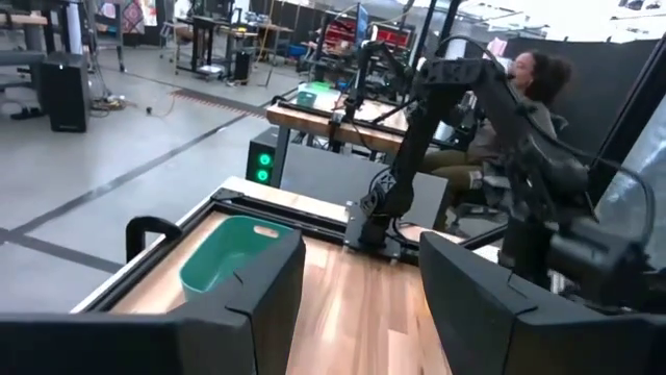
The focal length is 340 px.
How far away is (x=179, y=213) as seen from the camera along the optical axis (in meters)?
2.266

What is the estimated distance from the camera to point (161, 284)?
0.542 m

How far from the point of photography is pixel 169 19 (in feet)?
18.535

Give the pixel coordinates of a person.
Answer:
(531, 84)

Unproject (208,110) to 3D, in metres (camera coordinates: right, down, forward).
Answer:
(-1.657, -1.037, 4.403)

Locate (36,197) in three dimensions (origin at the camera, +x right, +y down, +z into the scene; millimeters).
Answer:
(-1856, 45, 2075)

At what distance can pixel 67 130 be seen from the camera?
3.013 meters

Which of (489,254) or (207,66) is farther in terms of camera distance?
(207,66)

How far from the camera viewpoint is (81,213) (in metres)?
2.033

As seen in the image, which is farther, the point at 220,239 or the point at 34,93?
the point at 34,93

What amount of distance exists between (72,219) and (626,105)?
8.186ft

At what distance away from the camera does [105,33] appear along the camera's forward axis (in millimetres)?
5256

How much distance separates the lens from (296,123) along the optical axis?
174.4 cm

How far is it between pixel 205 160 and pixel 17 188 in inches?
51.02

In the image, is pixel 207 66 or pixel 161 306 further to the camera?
pixel 207 66

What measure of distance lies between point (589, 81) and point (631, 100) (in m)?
3.138

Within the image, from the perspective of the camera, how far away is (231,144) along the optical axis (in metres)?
3.544

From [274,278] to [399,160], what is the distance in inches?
24.29
